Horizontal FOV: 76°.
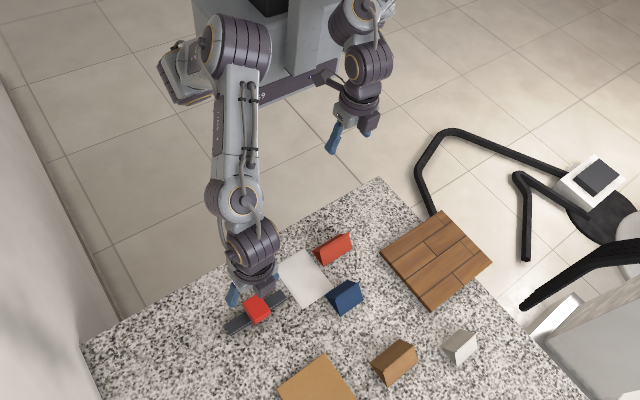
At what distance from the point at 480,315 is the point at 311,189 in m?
1.32

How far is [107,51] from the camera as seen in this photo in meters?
2.54

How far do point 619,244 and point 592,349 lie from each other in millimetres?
553

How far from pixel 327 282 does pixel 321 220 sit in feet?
0.54

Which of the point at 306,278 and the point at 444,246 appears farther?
the point at 444,246

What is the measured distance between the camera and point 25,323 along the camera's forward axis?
59.0 cm

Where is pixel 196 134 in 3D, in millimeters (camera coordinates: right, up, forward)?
(-679, 360, 2268)

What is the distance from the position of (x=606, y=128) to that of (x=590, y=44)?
3.153ft

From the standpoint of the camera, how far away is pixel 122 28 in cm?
267.6

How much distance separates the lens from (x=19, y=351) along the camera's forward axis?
20.32 inches

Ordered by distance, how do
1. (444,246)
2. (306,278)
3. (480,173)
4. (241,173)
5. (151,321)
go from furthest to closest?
(480,173) → (444,246) → (306,278) → (151,321) → (241,173)

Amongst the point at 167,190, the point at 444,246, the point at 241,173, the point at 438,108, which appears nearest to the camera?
the point at 241,173

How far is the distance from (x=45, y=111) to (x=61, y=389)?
211.8 centimetres

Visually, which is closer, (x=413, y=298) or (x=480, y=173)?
(x=413, y=298)

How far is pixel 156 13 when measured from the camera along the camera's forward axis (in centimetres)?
280.4

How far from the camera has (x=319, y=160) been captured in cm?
227.5

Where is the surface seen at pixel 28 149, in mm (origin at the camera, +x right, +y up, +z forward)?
(-1233, 214, 1744)

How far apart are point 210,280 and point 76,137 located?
66.64 inches

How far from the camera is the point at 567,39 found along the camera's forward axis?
3.26 metres

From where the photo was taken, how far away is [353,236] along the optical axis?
102.1cm

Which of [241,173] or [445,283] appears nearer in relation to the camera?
[241,173]

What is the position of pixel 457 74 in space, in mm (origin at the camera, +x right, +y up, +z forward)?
(948, 866, 2844)

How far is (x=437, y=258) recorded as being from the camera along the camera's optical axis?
999 millimetres
